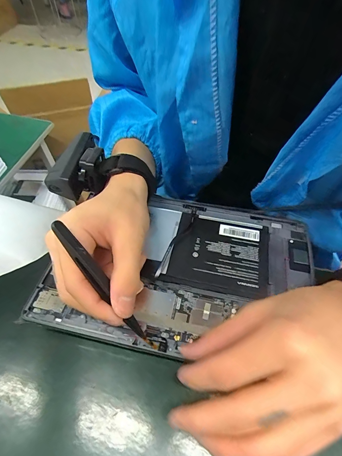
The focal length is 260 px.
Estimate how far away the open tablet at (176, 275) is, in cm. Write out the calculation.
Endpoints: (22, 319), (305, 227)
Real size ≈ 30.1 cm
Apparent size = √((305 - 22)² + (319 - 227)²) = 298 px
Depth = focal length × real size / apparent size = 260 × 30.1 / 298 = 26.3 cm
